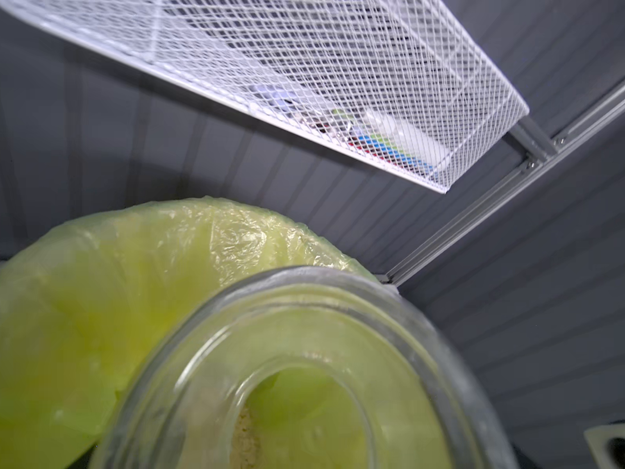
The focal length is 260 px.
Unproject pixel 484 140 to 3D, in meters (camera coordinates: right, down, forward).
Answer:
(0.180, -0.093, 0.286)

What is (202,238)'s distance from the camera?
0.610 ft

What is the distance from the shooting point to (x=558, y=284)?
54.9 centimetres

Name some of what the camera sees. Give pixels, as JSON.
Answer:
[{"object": "held jar", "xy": [291, 365]}]

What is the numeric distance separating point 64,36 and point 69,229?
0.083m

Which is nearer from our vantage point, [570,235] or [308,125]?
[308,125]

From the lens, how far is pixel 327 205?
1.591 feet

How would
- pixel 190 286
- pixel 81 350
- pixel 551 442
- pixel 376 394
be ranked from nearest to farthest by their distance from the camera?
pixel 376 394 → pixel 81 350 → pixel 190 286 → pixel 551 442

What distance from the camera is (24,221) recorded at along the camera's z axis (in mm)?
311

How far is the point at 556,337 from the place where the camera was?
0.542 meters

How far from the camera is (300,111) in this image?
19.4cm

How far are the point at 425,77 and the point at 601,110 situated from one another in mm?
454

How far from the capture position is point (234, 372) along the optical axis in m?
0.079

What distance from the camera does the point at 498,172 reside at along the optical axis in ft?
1.944

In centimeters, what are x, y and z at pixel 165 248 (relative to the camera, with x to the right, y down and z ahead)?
(-9.7, 0.9, 16.9)

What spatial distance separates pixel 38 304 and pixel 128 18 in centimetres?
12.9

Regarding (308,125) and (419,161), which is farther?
(419,161)

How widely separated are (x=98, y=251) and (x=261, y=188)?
279 mm
